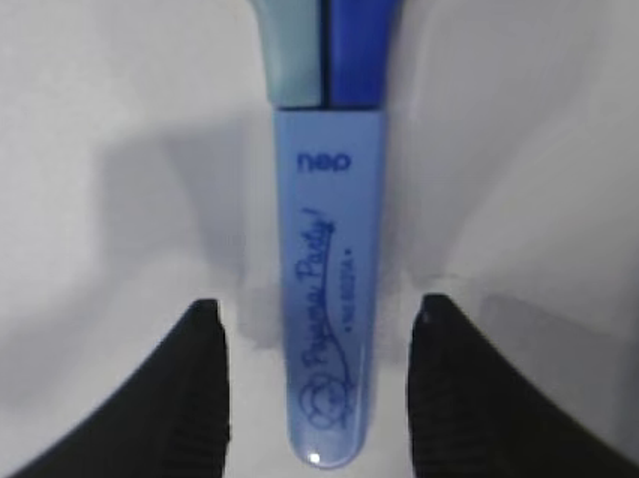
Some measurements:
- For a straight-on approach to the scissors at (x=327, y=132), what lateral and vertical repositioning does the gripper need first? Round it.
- Centering the claw on the scissors at (x=327, y=132) means moving it 0.00 meters to the right and 0.03 meters up.
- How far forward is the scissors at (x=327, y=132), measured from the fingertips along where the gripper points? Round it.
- The scissors at (x=327, y=132) lies ahead of the gripper tips, along the gripper axis, by 0.01 meters.
